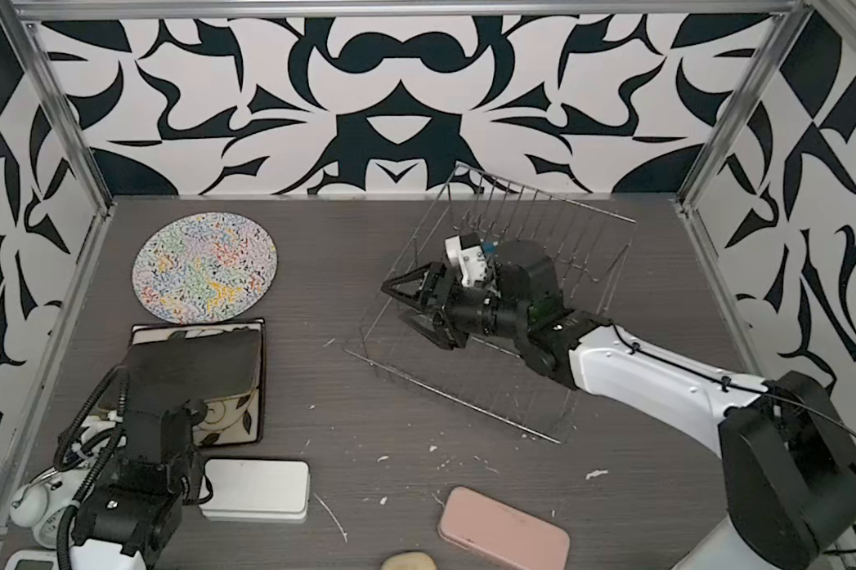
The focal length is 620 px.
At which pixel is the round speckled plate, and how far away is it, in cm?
(196, 268), 112.8 cm
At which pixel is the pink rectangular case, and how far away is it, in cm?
(535, 545), 80.2 cm
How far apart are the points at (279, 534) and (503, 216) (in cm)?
66.5
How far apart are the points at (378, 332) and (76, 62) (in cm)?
68.5
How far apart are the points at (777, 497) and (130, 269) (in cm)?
100.0
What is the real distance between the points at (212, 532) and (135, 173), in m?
0.715
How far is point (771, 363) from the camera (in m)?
1.052
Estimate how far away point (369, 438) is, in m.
0.924
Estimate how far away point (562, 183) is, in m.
1.268
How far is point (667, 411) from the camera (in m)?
0.553
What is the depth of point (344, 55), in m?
1.052
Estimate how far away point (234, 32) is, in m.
1.017
